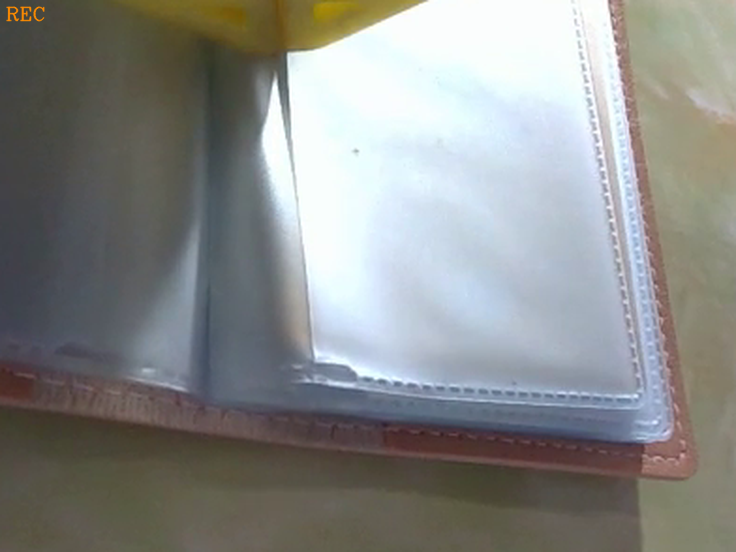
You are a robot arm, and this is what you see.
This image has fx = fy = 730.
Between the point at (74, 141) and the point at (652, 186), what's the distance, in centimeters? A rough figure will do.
12 centimetres
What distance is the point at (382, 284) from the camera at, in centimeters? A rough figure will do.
9 centimetres
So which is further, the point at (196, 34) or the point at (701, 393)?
the point at (701, 393)
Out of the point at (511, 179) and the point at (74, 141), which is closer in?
the point at (74, 141)
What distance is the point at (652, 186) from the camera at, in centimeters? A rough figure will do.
15 centimetres
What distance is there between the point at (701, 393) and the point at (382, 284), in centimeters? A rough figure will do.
8 centimetres
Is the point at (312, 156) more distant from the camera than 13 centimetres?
nope
